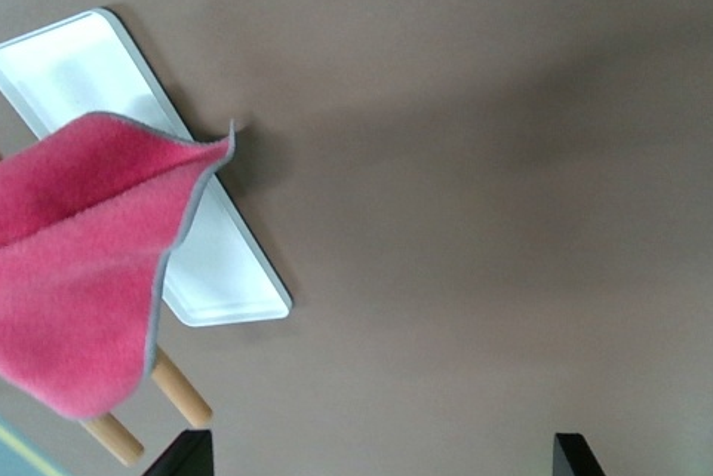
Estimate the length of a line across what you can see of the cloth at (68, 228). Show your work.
Actual span ≈ 15.3 cm
Edges: (11, 381), (111, 115)
Apparent span = √((111 − 11)² + (381 − 115)²) = 284 px
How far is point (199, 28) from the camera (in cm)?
31.8
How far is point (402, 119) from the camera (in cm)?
32.7
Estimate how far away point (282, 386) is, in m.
0.508
